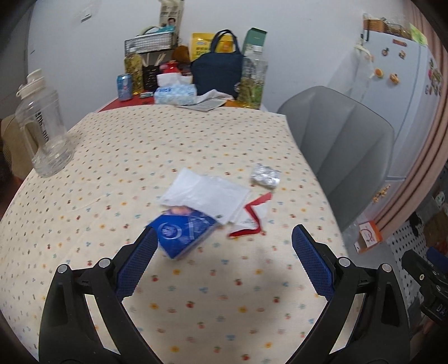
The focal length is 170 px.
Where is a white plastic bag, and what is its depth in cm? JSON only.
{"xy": [207, 195], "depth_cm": 21.4}
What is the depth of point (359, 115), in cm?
43.6
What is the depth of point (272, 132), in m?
0.44
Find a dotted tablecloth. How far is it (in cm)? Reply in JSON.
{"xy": [112, 174], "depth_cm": 25.9}
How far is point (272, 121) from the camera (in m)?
0.50
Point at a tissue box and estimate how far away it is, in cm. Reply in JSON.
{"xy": [175, 92], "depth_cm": 48.9}
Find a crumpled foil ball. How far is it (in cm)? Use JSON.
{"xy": [265, 175], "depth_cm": 26.3}
